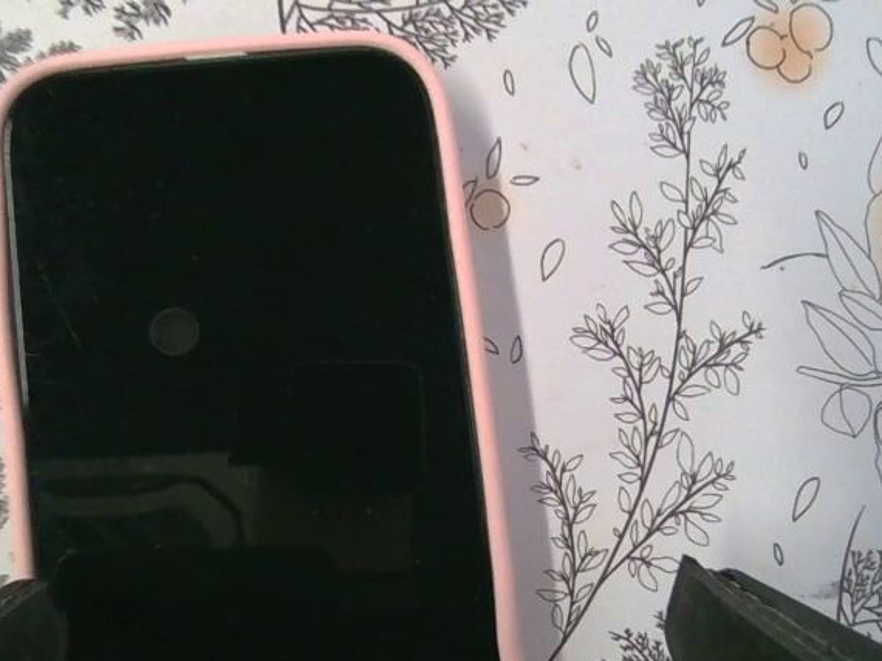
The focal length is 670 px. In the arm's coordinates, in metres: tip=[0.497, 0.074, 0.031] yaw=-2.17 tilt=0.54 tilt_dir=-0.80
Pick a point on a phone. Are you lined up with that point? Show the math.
Phone: at (256, 472)
Going straight down, the gripper lands at: (374, 599)
Offset right in the image: about -0.018 m
Offset up in the image: about 0.019 m
Image right, in the arm's axes = (cos(yaw), sin(yaw)) = (cos(-2.17), sin(-2.17)) = (-0.564, -0.826)
Image up, in the arm's axes = (-sin(yaw), cos(yaw)) = (0.826, -0.564)
Move = offset right * image right + offset up * image up = -0.018 * (-0.564, -0.826) + 0.019 * (0.826, -0.564) = (0.026, 0.004) m
Target = tip + move = (0.497, 0.074) + (0.026, 0.004) = (0.523, 0.078) m
Distance to move = sqrt(0.026^2 + 0.004^2) = 0.026 m
Lined up (within 0.02 m)? 0.026 >= 0.02, so no
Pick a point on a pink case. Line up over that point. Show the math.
Pink case: at (164, 53)
Going straight down, the gripper lands at: (374, 599)
Offset right in the image: about -0.033 m
Offset up in the image: about 0.086 m
Image right, in the arm's axes = (cos(yaw), sin(yaw)) = (cos(-2.17), sin(-2.17)) = (-0.564, -0.826)
Image up, in the arm's axes = (-sin(yaw), cos(yaw)) = (0.826, -0.564)
Move = offset right * image right + offset up * image up = -0.033 * (-0.564, -0.826) + 0.086 * (0.826, -0.564) = (0.090, -0.021) m
Target = tip + move = (0.497, 0.074) + (0.090, -0.021) = (0.587, 0.053) m
Distance to move = sqrt(0.090^2 + (-0.021)^2) = 0.092 m
Lined up already (within 0.02 m)? 0.092 >= 0.02, so no
